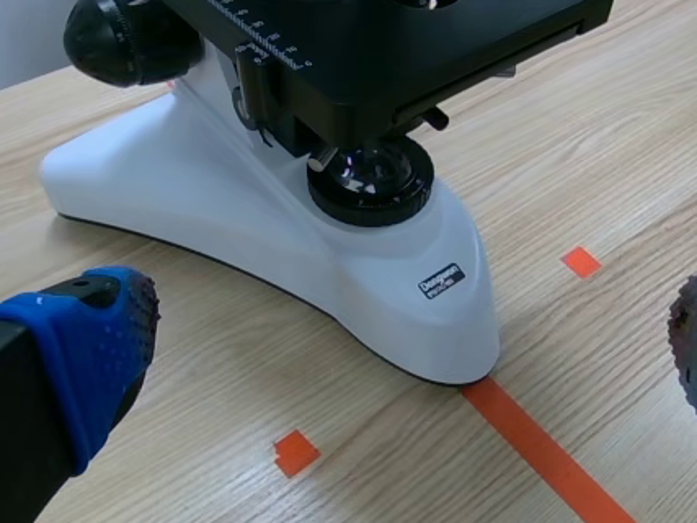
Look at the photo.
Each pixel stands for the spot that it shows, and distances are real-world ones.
The estimated distance from point <271, 107> to point <201, 394> is 17.2 centimeters.
From the viewpoint of this photo, point <268, 360> is 35.3 centimeters away.
The front-to-back separation from point <271, 107> back to point <121, 515> is 6.3 centimeters.
The distance from the camera to point <201, 394> is 33.9 centimeters.
The z-distance from the camera to point <85, 244> is 40.9 centimeters.
Point <559, 177> sits 45.4 centimeters from the camera.
The actual distance between point <85, 244> and point <268, 360> is close to 14.9 centimeters.
